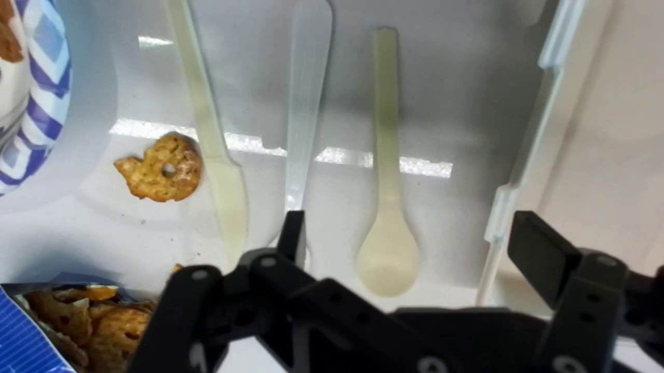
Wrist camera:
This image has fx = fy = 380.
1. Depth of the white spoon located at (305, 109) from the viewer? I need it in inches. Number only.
7.3
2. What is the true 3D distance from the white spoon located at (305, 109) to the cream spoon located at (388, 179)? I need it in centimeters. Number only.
5.8
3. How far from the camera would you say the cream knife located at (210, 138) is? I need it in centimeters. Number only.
18.9
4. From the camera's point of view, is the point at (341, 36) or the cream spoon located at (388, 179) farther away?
cream spoon located at (388, 179)
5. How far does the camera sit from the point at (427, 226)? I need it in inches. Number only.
8.6
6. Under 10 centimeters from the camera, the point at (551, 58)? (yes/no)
no
